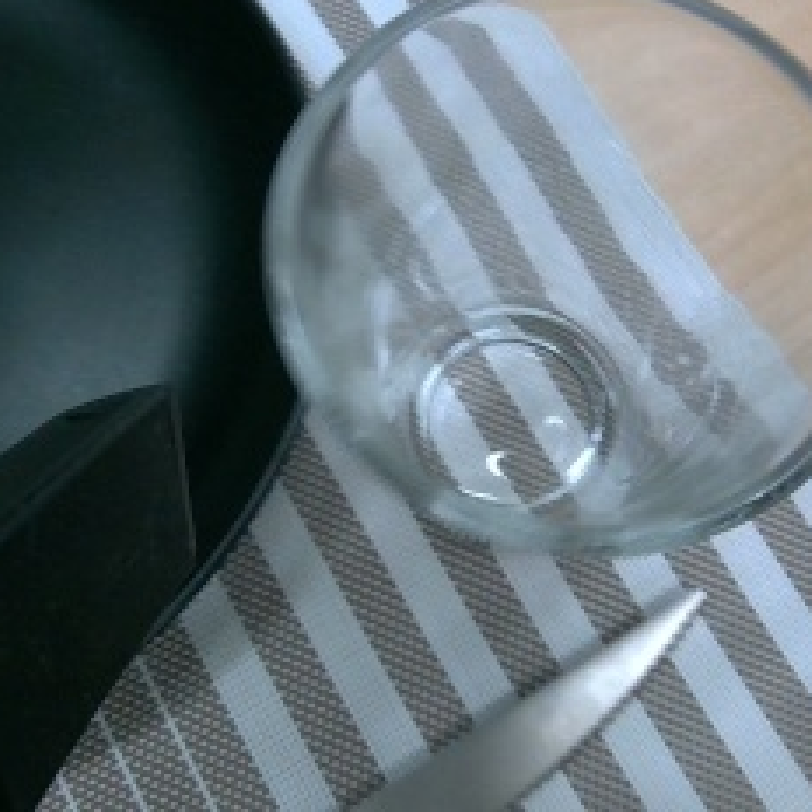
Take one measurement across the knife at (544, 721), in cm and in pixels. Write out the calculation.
Real size ≈ 1.4 cm
Endpoints: (529, 697), (565, 753)
Size in the image = √((565 − 529)² + (753 − 697)²) = 67 px
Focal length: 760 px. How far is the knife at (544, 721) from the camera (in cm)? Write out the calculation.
Depth = focal length × real size ÷ size in the image = 760 × 1.4 ÷ 67 = 15.9 cm
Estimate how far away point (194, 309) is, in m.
0.177
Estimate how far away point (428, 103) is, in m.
0.092
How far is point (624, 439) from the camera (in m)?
0.176
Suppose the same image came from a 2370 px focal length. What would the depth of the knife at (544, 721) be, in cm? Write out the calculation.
Depth = focal length × real size ÷ size in the image = 2370 × 1.4 ÷ 67 = 49.5 cm
